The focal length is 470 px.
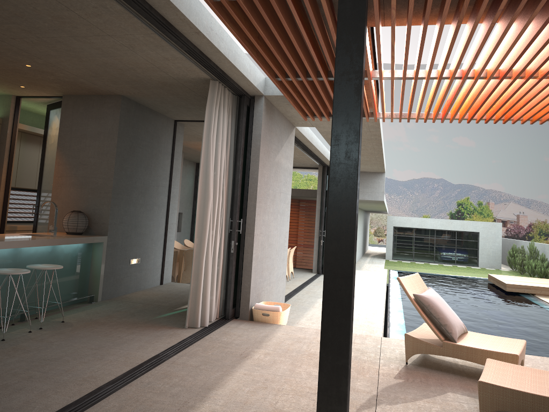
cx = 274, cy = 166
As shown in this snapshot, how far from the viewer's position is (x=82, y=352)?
14.1 feet

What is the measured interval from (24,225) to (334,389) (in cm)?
757

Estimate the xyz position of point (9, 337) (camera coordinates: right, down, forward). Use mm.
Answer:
(-2579, 1671, 4618)

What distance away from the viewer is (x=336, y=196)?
202cm

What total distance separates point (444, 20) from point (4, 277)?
504 cm

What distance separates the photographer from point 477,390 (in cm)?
405

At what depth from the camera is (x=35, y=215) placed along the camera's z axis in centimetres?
772

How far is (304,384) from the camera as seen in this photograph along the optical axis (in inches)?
154

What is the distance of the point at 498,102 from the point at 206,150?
3491mm

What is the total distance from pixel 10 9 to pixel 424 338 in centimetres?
489

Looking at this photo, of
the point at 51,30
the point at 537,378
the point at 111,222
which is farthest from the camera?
the point at 111,222

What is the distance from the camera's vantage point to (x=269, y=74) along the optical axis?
4.80 metres

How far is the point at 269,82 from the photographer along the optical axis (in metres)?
6.41

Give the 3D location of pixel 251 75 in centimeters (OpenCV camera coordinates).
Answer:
(-29, -111, 579)

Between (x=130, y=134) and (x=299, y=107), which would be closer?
(x=299, y=107)

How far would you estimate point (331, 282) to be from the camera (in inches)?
78.0

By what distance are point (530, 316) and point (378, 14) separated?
859 cm

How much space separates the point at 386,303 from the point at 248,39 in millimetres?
14552

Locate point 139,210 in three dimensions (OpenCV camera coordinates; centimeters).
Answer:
(-215, 71, 755)

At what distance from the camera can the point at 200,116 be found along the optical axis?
8155 millimetres

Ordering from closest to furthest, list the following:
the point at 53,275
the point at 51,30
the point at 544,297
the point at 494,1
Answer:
1. the point at 494,1
2. the point at 51,30
3. the point at 53,275
4. the point at 544,297

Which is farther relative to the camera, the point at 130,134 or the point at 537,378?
the point at 130,134

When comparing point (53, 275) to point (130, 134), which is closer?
point (53, 275)
